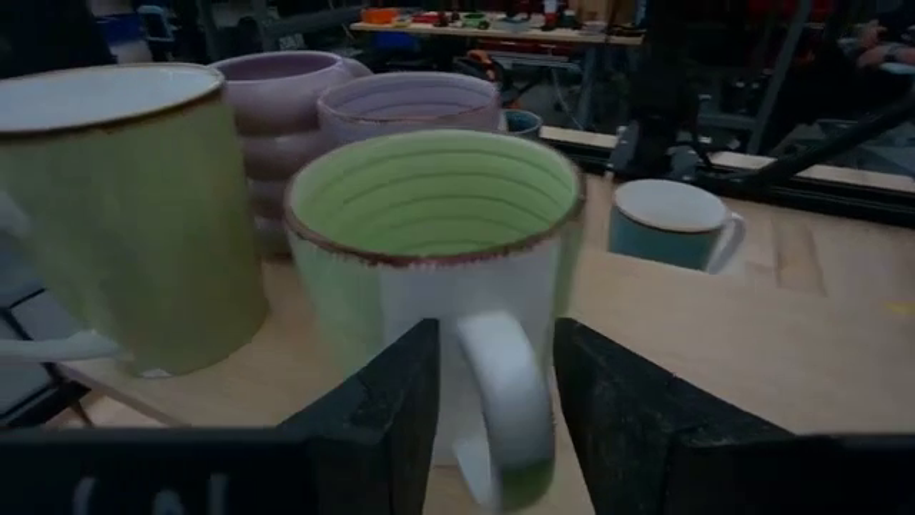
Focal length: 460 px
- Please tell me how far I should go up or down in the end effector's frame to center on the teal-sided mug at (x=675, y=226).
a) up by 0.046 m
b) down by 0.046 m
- b) down by 0.046 m
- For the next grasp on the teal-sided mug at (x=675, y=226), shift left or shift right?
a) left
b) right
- b) right
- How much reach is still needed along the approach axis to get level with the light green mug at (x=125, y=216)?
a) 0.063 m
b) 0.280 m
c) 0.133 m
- a) 0.063 m
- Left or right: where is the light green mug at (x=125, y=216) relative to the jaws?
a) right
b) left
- b) left
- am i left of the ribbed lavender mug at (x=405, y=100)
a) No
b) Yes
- a) No
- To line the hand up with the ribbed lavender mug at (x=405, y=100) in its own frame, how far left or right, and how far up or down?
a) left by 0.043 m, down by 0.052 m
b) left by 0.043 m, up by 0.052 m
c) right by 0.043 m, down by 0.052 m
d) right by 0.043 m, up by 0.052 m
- b) left by 0.043 m, up by 0.052 m
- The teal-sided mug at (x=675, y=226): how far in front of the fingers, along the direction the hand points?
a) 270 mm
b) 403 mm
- a) 270 mm
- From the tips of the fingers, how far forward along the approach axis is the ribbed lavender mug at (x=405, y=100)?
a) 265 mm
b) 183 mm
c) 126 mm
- b) 183 mm
